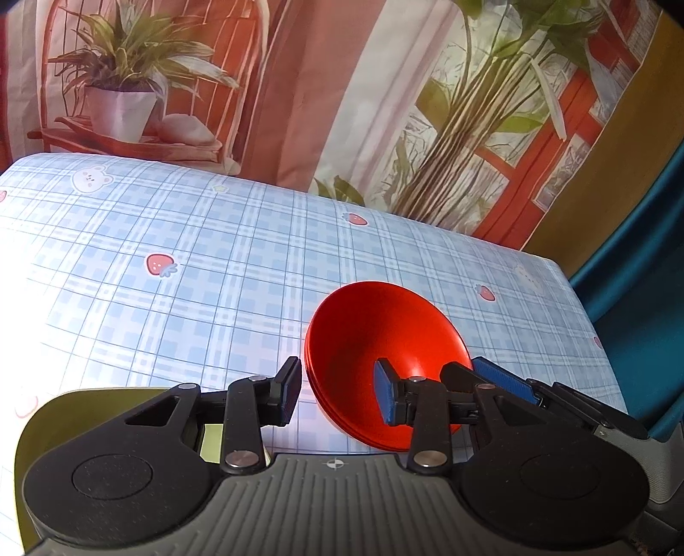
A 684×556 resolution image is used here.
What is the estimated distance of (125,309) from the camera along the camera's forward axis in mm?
194

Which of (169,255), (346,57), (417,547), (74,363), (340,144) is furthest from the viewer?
(340,144)

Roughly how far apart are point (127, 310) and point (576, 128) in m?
0.579

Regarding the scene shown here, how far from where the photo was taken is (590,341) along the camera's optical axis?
0.370 metres

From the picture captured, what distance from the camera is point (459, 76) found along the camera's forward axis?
31.2cm

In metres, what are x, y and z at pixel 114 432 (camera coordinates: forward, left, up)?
(0.057, 0.055, -0.036)

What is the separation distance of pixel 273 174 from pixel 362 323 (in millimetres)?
330

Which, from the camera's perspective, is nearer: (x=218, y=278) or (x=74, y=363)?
(x=74, y=363)

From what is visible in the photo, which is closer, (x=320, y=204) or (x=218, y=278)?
(x=218, y=278)

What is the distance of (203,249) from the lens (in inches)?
9.98

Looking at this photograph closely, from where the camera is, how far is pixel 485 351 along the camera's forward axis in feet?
0.934

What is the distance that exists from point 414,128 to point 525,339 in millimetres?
301

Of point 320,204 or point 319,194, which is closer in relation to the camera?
point 320,204

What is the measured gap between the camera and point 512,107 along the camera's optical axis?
327 millimetres

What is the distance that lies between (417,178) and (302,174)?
0.551 feet

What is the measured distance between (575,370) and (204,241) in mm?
451

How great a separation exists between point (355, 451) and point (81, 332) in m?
0.208

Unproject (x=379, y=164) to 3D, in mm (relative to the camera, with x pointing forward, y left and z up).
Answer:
(424, -60, 174)

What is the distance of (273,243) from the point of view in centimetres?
28.6

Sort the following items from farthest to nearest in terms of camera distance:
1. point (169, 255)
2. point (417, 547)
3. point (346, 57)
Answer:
point (346, 57), point (169, 255), point (417, 547)

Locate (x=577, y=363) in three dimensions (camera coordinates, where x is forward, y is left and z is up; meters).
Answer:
(0.324, -0.318, -0.101)

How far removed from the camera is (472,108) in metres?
0.340

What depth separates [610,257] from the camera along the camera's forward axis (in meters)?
0.478
